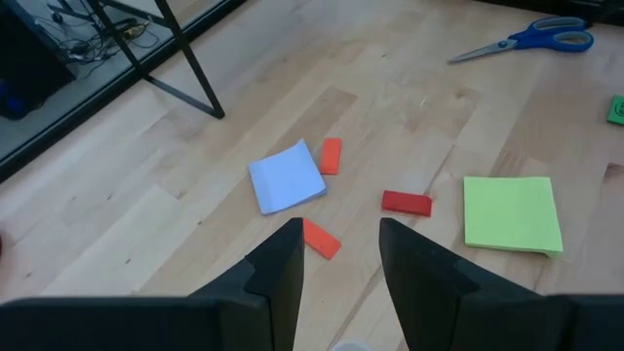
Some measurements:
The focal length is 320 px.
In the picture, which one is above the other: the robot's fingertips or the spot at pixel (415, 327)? the robot's fingertips
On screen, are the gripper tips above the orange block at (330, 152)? no
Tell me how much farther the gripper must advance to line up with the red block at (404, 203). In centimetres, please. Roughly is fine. 20 centimetres
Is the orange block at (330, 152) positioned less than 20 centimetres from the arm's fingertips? no
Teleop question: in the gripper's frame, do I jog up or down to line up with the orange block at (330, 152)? down
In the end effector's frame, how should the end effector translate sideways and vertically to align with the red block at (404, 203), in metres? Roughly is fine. 0.08 metres to the right; 0.08 metres down
